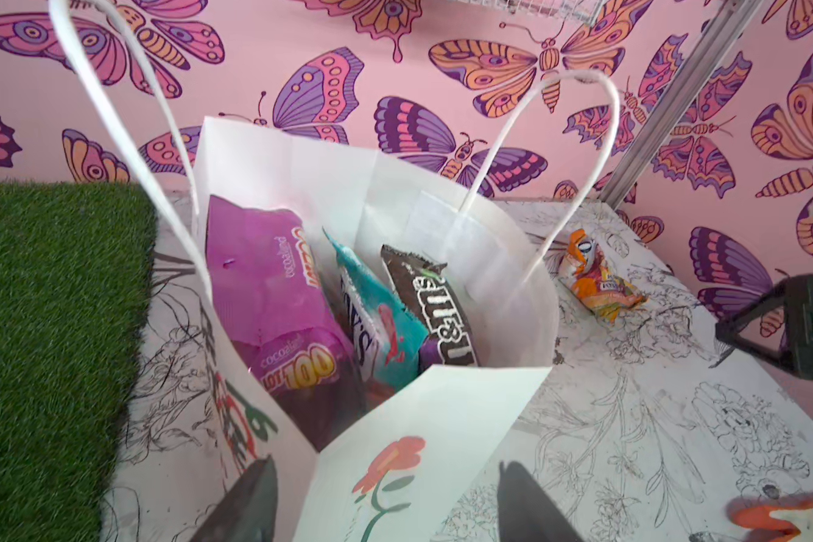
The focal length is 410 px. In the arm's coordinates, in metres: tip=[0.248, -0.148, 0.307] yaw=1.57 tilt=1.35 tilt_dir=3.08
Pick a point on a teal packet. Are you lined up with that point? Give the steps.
Teal packet: at (382, 324)
Going straight down, the gripper lands: below the picture
Offset right in the picture ≈ 0.016 m
Offset up in the picture ≈ 0.119 m
Picture right, in the arm's axes = (cos(yaw), sin(yaw)) = (cos(1.57), sin(1.57)) = (0.001, 1.000)
Picture up, in the arm's axes = (-sin(yaw), cos(yaw)) = (-1.000, 0.001)
Move = offset right × picture right + offset up × picture up = 0.016 × (0.001, 1.000) + 0.119 × (-1.000, 0.001) = (-0.119, 0.016) m
Goal = tip + move = (0.248, -0.148) + (-0.119, 0.016) = (0.129, -0.132) m
Distance to move = √((-0.119)² + 0.016²) = 0.120 m
Lined up (within 0.02 m)? 0.120 ≥ 0.02, so no
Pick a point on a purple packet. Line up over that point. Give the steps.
Purple packet: at (267, 298)
Going straight down, the gripper lands: below the picture
Offset right in the picture ≈ -0.051 m
Offset up in the picture ≈ 0.119 m
Picture right, in the arm's axes = (cos(yaw), sin(yaw)) = (cos(1.57), sin(1.57)) = (0.001, 1.000)
Picture up, in the arm's axes = (-sin(yaw), cos(yaw)) = (-1.000, 0.001)
Move = offset right × picture right + offset up × picture up = -0.051 × (0.001, 1.000) + 0.119 × (-1.000, 0.001) = (-0.119, -0.051) m
Goal = tip + move = (0.248, -0.148) + (-0.119, -0.051) = (0.129, -0.199) m
Distance to move = √((-0.119)² + (-0.051)²) = 0.129 m
Lined up before the move (within 0.02 m)? 0.129 ≥ 0.02, so no
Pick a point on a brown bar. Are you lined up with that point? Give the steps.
Brown bar: at (430, 298)
Going straight down, the gripper lands: below the picture
Offset right in the picture ≈ 0.046 m
Offset up in the picture ≈ 0.140 m
Picture right, in the arm's axes = (cos(yaw), sin(yaw)) = (cos(1.57), sin(1.57)) = (0.001, 1.000)
Picture up, in the arm's axes = (-sin(yaw), cos(yaw)) = (-1.000, 0.001)
Move = offset right × picture right + offset up × picture up = 0.046 × (0.001, 1.000) + 0.140 × (-1.000, 0.001) = (-0.140, 0.046) m
Goal = tip + move = (0.248, -0.148) + (-0.140, 0.046) = (0.108, -0.102) m
Distance to move = √((-0.140)² + 0.046²) = 0.147 m
Lined up (within 0.02 m)? 0.147 ≥ 0.02, so no
